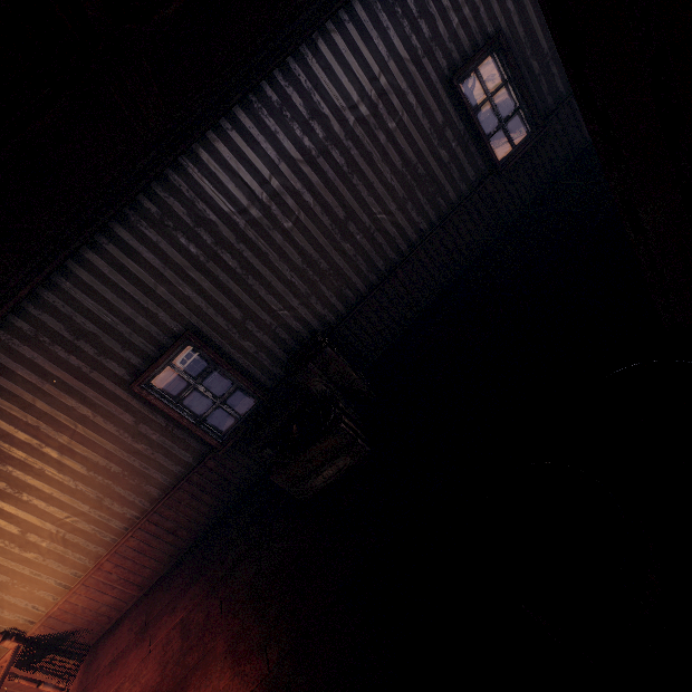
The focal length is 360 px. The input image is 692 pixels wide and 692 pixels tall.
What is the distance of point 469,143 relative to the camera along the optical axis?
537 centimetres

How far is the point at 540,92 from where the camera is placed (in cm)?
554

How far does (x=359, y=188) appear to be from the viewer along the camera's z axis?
5013 mm

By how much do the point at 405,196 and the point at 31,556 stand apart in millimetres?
7167

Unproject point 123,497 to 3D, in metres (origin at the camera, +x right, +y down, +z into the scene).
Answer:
(-3.12, 2.12, 5.02)

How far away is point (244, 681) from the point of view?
3.23m

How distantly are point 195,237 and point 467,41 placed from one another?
4.61 m

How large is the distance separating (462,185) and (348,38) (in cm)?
246

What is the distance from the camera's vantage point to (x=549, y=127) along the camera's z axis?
5.71 m

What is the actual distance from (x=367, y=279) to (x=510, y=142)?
3.17m

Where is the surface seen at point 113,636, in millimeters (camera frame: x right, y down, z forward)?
(-3357, 4195, 5158)

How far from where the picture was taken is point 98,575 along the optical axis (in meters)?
5.14

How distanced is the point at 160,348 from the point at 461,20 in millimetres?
6019

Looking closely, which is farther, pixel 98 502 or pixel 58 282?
pixel 98 502

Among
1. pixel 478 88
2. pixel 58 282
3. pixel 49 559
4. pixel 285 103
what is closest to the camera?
pixel 58 282

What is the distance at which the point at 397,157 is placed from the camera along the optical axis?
5081 mm

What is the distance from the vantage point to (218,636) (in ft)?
12.5

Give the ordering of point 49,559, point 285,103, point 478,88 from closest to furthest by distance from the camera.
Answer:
point 285,103 → point 49,559 → point 478,88

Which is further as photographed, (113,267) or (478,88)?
(478,88)

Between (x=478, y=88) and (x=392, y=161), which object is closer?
(x=392, y=161)

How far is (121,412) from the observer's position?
4.73m

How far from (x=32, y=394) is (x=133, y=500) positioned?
1919mm

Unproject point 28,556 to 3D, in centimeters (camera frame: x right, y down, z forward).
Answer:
(-425, 282, 480)
